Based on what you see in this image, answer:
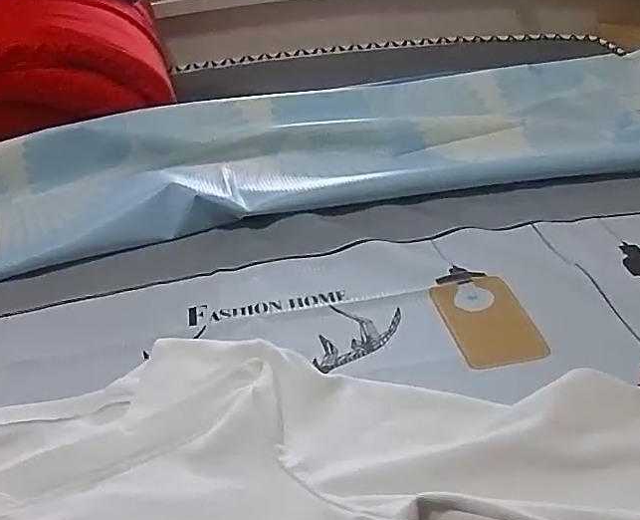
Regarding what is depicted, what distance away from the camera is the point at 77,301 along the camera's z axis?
2.020ft

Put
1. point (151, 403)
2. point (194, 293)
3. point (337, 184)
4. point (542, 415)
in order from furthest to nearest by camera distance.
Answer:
point (337, 184) → point (194, 293) → point (151, 403) → point (542, 415)

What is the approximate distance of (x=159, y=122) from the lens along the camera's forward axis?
0.83 metres

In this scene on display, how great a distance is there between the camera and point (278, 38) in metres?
1.33

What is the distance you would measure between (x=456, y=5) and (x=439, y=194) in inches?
29.62

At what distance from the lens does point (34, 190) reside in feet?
2.56

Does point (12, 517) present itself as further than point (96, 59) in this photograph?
No

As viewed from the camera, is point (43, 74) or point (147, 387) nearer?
point (147, 387)

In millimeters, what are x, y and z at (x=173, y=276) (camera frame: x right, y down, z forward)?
(-125, 12, 632)

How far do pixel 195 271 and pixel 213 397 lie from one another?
7.61 inches

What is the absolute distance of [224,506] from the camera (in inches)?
15.05

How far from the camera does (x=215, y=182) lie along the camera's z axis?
2.379 feet

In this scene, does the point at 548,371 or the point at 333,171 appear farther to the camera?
the point at 333,171

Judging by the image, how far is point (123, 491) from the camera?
0.40m

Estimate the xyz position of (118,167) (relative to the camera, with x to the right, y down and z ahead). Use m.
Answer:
(-0.221, -0.106, 0.804)

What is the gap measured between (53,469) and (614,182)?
60.3 cm

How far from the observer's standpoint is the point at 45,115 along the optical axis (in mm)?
825

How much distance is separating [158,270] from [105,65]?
0.32 m

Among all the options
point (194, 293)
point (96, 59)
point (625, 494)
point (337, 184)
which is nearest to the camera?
point (625, 494)

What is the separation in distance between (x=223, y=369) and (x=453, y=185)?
34.8 centimetres

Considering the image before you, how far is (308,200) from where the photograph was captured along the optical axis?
712mm

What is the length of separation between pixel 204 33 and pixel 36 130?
1.864 feet

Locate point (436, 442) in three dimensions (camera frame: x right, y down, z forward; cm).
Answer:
(6.6, 10.3, 41.2)
